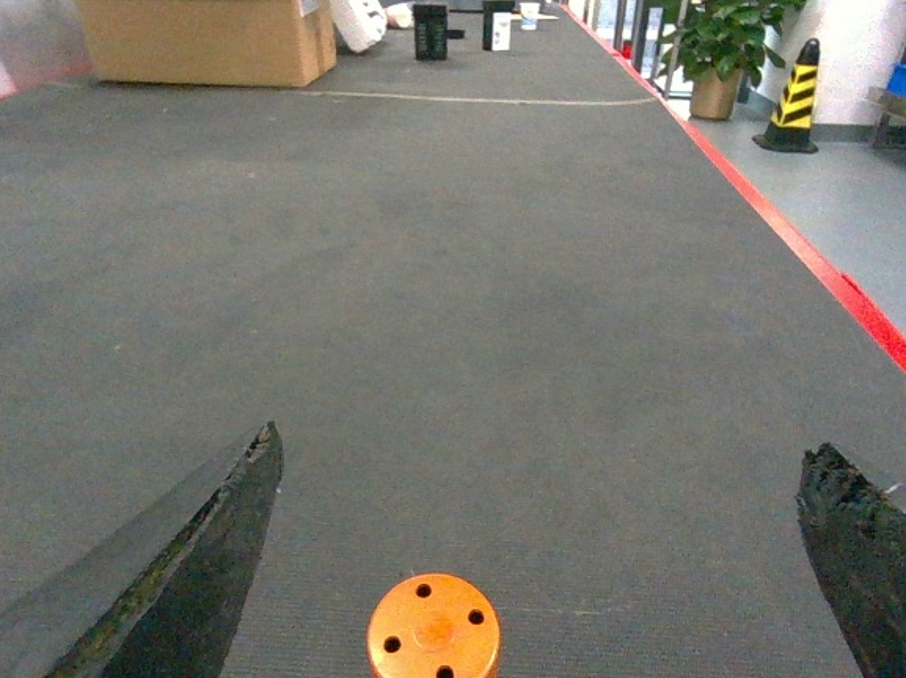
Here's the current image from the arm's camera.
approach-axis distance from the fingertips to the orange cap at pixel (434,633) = 56 millimeters
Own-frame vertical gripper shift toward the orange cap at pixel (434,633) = down
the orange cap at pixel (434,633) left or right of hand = left
